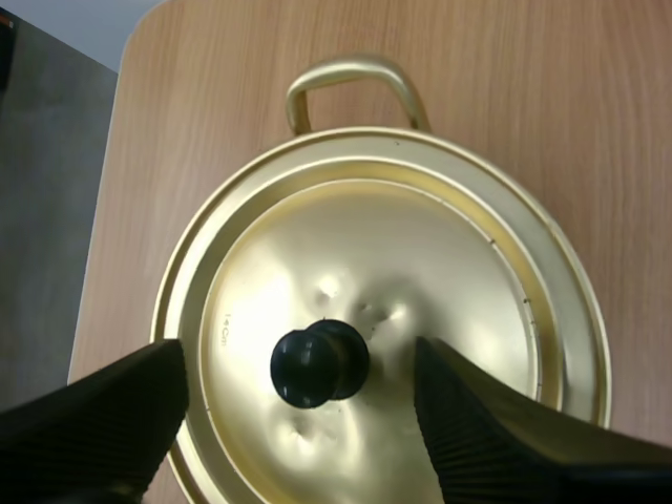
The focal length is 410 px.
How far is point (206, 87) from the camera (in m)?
0.29
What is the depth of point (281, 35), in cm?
26.8
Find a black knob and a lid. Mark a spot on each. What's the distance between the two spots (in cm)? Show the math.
Black knob: at (317, 363), depth ≈ 12.0 cm
Lid: at (420, 264), depth ≈ 14.7 cm
Gap in the image plane ≈ 4.5 cm
Depth gap = 14.7 − 12.0 = 2.7 cm
Straight-line distance = √(gap in the image plane² + depth gap²) = √(4.5² + 2.7²) = 5.2 cm
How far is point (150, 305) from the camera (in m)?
0.28
